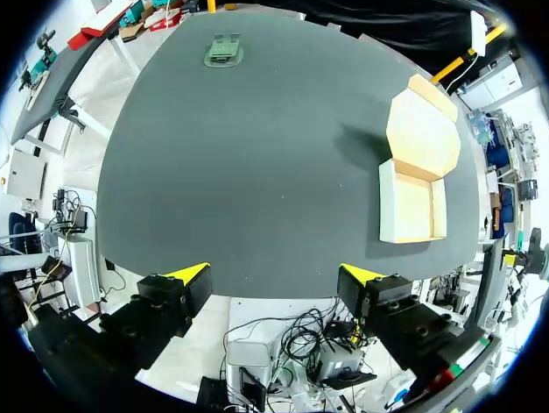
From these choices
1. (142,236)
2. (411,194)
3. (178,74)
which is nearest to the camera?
(142,236)

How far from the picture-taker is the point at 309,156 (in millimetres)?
291

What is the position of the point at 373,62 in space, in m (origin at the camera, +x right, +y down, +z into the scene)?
(0.280, -0.403, 0.347)

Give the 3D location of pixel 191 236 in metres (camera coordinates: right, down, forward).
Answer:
(-0.125, 0.045, 0.256)

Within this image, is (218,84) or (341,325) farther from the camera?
(341,325)

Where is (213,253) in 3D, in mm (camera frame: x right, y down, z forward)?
(-91, 71, 259)

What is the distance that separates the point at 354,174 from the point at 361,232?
0.339 feet

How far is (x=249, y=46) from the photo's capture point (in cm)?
29.6

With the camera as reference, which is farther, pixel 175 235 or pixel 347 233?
pixel 347 233

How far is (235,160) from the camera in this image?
274mm

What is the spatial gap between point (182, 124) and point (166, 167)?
0.079 meters

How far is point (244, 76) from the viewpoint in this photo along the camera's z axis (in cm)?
28.8

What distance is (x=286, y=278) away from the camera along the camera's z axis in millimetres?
271

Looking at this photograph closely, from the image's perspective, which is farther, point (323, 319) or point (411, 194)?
point (323, 319)

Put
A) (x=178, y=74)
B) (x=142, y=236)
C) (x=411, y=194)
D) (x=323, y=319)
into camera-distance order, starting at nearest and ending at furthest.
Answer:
1. (x=142, y=236)
2. (x=178, y=74)
3. (x=411, y=194)
4. (x=323, y=319)

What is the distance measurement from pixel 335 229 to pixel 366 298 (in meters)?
0.226

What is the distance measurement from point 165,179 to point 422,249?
0.534 m

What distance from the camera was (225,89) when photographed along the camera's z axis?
28.1cm

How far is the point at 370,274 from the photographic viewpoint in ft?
0.273

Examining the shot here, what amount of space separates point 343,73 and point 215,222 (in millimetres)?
414

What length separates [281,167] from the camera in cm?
28.3

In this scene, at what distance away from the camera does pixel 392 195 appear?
0.270 m

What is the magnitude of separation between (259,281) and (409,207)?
1.072 ft
